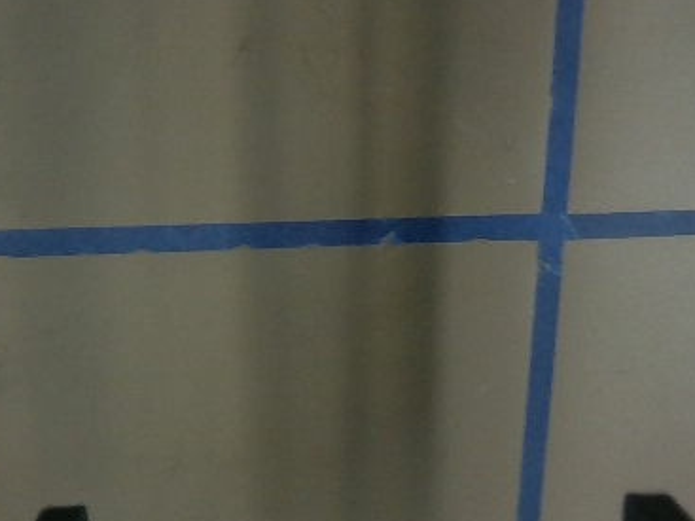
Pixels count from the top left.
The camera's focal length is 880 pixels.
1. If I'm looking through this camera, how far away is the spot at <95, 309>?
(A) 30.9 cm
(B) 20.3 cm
A
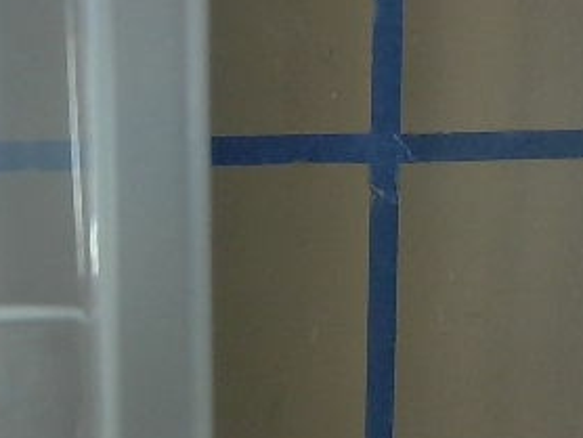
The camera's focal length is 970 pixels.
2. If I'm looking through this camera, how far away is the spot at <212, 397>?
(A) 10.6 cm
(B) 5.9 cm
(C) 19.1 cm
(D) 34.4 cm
D
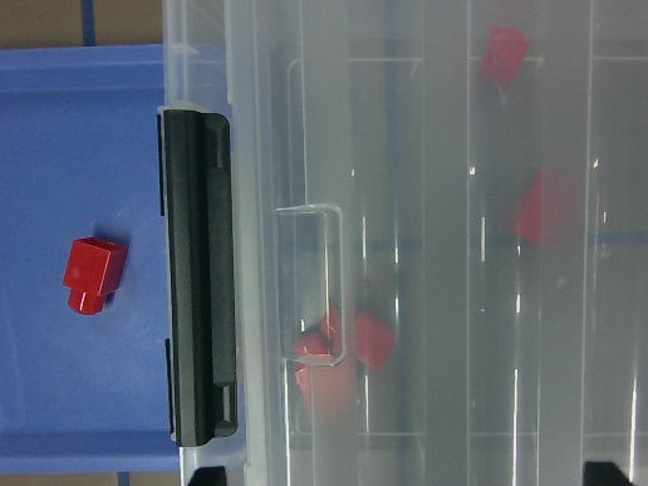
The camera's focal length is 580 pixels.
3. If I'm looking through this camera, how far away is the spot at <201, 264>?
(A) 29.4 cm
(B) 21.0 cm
A
